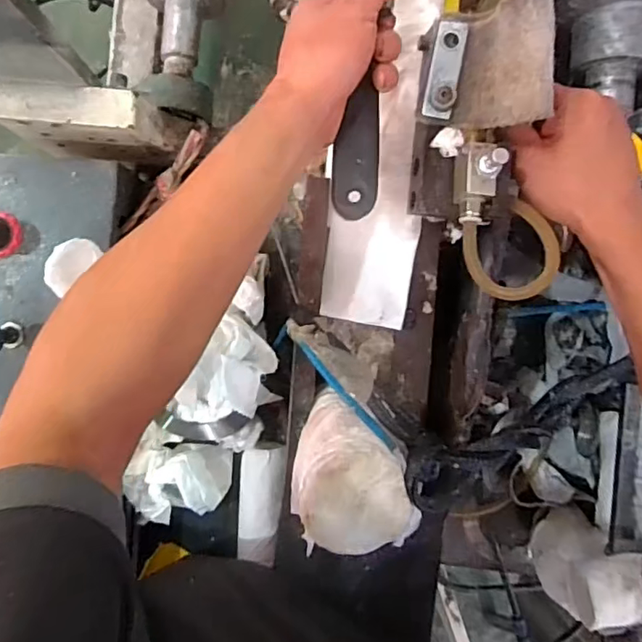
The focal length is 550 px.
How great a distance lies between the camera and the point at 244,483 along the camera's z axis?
0.510 meters

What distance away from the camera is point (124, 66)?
0.506 meters

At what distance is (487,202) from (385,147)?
11.1 cm

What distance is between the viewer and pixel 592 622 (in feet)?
1.650

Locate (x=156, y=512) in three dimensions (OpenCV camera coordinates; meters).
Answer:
(-0.145, 0.167, 0.483)

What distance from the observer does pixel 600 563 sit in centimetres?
51.6

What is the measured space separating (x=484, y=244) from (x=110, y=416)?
0.984ft

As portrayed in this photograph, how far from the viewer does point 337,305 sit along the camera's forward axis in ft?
1.476

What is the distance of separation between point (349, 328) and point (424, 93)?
0.618ft

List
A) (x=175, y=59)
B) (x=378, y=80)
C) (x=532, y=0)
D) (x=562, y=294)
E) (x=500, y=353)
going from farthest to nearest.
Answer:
(x=500, y=353)
(x=562, y=294)
(x=175, y=59)
(x=378, y=80)
(x=532, y=0)

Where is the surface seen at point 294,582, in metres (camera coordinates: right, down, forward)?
(-0.022, 0.199, 0.433)

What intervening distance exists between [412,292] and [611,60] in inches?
11.19

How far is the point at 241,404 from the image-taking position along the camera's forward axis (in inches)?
18.19

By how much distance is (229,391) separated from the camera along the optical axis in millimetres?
461

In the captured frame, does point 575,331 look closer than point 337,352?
No

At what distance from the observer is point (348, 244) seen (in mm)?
444

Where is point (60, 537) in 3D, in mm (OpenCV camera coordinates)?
(-100, 83, 208)

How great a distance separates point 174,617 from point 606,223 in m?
0.377

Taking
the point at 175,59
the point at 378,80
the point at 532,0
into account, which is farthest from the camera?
the point at 175,59

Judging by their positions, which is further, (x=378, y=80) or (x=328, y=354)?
(x=328, y=354)

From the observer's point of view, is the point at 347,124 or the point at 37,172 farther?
the point at 37,172

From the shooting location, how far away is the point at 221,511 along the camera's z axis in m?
0.525

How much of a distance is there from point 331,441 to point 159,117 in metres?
0.298
